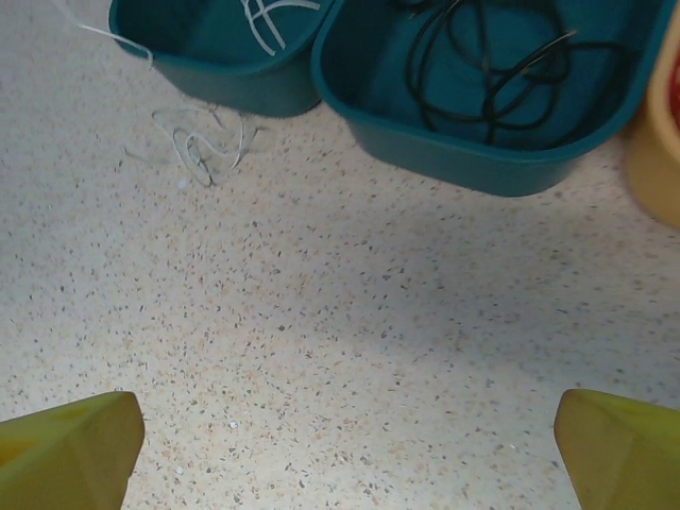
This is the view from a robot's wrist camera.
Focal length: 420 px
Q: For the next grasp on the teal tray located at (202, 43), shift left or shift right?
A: Left
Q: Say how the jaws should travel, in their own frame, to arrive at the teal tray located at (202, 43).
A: Left: 117 mm; up: 82 mm; forward: 313 mm
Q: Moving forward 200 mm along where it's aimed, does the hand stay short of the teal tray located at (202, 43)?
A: Yes
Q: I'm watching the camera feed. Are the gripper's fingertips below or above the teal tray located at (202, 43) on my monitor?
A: Below
